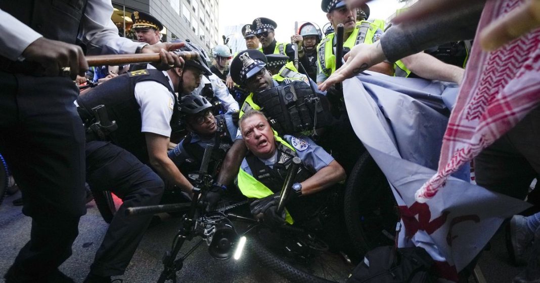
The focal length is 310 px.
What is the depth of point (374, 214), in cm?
158.2
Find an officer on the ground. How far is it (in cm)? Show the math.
Position in the image: (276, 166)
Edges: (239, 128), (319, 204)
Apparent size = √((319 − 239)² + (204 − 128)²) = 110 px
Physical size ≈ 62.4 cm
Distance = focal length × physical size / apparent size = 310 × 62.4 / 110 = 175.9 cm
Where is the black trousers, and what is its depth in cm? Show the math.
Position in the image: (131, 193)
Edges: (120, 148), (121, 273)
Apparent size = √((121 − 120)² + (273 − 148)²) = 125 px
Physical size ≈ 63.1 cm
Distance = focal length × physical size / apparent size = 310 × 63.1 / 125 = 156.5 cm
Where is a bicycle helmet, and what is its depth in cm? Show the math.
Position in the image: (197, 62)
Edges: (181, 40), (211, 74)
Apparent size = √((211 − 181)² + (74 − 40)²) = 45 px
Physical size ≈ 29.2 cm
Distance = focal length × physical size / apparent size = 310 × 29.2 / 45 = 201.2 cm
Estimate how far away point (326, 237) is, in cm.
169.9
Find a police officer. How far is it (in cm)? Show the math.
Position in the image: (253, 84)
Edges: (224, 183), (264, 55)
Apparent size = √((264 − 224)² + (183 − 55)²) = 134 px
Physical size ≈ 97.6 cm
Distance = focal length × physical size / apparent size = 310 × 97.6 / 134 = 225.8 cm
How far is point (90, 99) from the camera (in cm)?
173.4
